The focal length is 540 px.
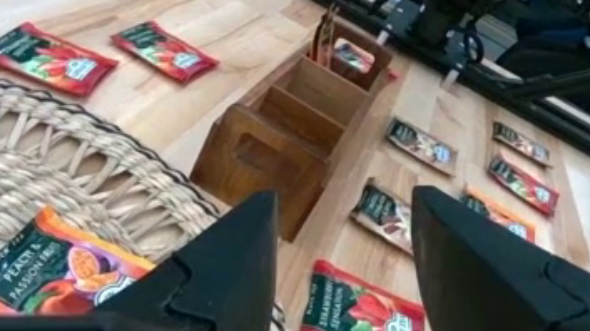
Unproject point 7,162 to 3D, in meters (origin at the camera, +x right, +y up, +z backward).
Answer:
(-0.153, 0.002, -0.290)

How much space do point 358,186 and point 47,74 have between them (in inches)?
9.47

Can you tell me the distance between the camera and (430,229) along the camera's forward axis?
95 mm

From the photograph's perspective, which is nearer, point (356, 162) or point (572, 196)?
point (356, 162)

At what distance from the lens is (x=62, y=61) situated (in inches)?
15.03

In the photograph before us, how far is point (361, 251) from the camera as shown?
370mm

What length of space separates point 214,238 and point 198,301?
19mm

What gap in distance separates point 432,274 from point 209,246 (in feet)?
0.132

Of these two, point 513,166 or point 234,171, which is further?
point 513,166

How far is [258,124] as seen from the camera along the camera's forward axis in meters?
0.316

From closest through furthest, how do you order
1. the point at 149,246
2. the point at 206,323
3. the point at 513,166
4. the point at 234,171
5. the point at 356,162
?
the point at 206,323
the point at 149,246
the point at 234,171
the point at 356,162
the point at 513,166

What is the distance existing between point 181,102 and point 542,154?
1.484 ft

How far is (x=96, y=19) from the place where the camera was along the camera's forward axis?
1.499ft

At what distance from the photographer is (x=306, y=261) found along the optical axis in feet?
1.115

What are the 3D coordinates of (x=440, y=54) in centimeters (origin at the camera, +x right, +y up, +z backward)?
(19.9, 15.2, -72.9)

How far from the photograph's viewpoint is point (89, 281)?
0.252 m

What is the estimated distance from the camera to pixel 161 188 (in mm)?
326

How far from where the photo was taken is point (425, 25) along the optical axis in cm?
71.8

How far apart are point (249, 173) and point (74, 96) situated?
136 millimetres

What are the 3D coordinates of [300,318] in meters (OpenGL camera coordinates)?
(0.003, -0.083, -0.303)

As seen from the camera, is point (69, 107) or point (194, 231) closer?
point (194, 231)

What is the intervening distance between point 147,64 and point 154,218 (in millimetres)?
174

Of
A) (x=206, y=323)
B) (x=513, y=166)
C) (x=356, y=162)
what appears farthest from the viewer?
(x=513, y=166)
